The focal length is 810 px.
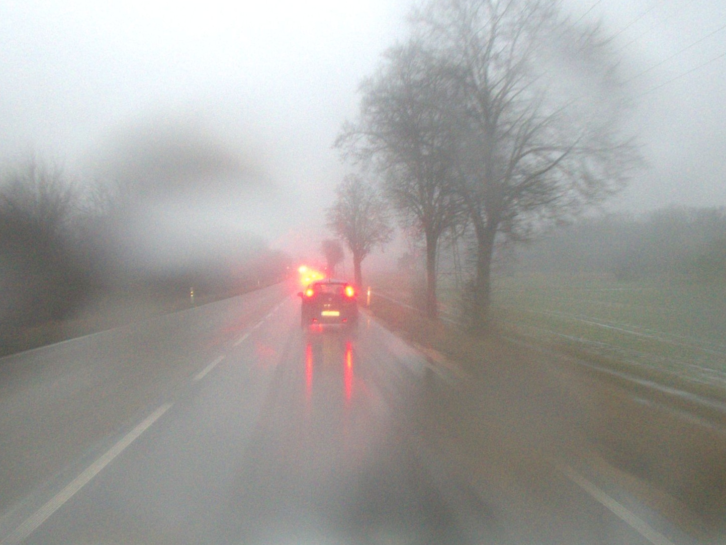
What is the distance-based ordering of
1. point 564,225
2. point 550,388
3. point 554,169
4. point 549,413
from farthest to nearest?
1. point 554,169
2. point 564,225
3. point 550,388
4. point 549,413

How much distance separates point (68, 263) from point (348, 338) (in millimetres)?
19178

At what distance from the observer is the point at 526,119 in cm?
2675

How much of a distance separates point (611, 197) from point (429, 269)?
14.8 metres

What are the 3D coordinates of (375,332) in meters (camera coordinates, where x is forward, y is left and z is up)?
(22.39, -0.34, -1.59)

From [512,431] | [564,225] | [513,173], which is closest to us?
[512,431]

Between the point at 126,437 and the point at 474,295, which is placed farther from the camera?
the point at 474,295

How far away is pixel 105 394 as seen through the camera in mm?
10354

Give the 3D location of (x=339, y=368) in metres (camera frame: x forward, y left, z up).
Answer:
(22.46, 0.67, -2.52)

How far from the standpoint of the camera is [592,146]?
2388 centimetres

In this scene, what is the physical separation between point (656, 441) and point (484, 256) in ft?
66.2

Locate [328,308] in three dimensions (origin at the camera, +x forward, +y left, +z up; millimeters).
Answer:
(22436, 970, -948)

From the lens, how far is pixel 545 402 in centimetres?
1034

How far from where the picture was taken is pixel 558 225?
23.2 metres

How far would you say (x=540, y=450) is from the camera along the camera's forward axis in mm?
7585

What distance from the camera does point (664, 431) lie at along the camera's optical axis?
321 inches

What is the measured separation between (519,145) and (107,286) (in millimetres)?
22186

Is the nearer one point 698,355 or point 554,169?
point 554,169

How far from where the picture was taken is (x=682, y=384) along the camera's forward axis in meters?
23.4

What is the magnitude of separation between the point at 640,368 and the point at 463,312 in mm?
5889

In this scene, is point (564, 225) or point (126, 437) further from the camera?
point (564, 225)

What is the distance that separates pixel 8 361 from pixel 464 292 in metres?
16.7

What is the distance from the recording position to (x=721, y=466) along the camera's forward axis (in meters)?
6.56
